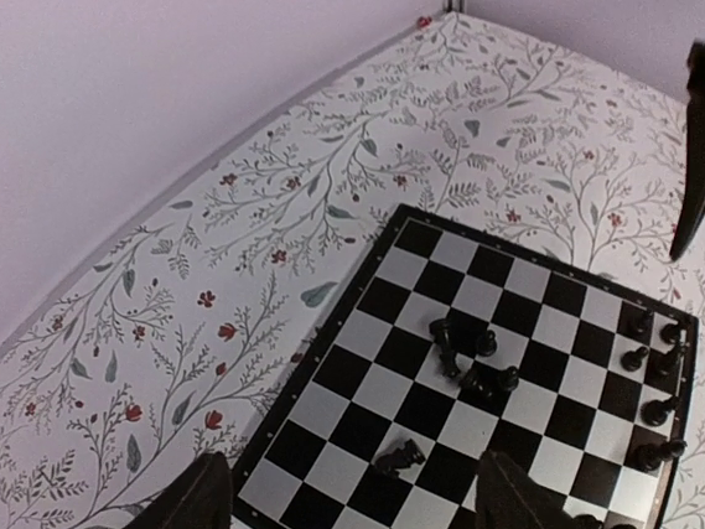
As far as I can tell, the spot at (669, 166) is 38.1 centimeters from the camera.
The depth at the spot at (126, 320) is 34.9 centimeters.
For the spot at (494, 320) versus the spot at (274, 504), the deeper object is the spot at (494, 320).
The spot at (89, 441) appears at a camera distance of 28.6 centimeters.
Along the camera's viewing axis, the spot at (501, 136) is 42.7 centimeters out.
The distance from the spot at (501, 136) to the spot at (89, 441) is 49.7 centimeters.
